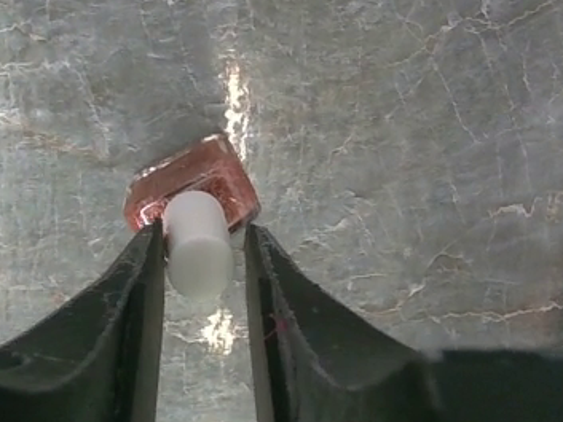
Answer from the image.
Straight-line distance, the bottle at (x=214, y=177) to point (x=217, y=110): 3.5 cm.
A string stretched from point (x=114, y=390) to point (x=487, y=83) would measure 17.1 cm.
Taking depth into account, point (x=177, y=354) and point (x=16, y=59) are 11.2 cm apart.
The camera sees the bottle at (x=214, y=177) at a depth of 16.5 cm.
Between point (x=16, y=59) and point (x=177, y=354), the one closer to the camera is point (x=16, y=59).
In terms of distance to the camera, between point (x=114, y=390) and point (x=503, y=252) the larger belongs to point (x=503, y=252).
